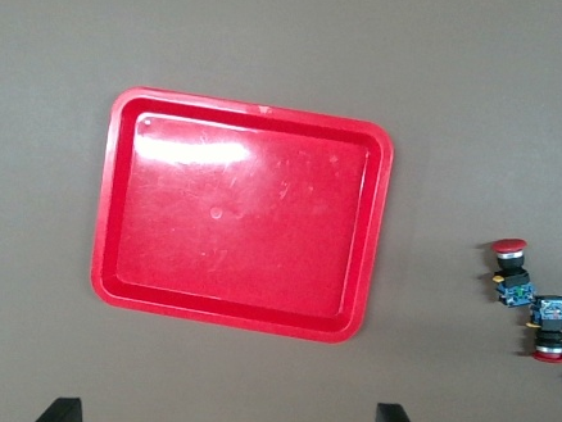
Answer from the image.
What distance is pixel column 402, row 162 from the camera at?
615 millimeters
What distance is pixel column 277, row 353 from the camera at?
626 millimeters
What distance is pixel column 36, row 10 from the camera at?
607 millimeters
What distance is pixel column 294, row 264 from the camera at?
619 millimeters
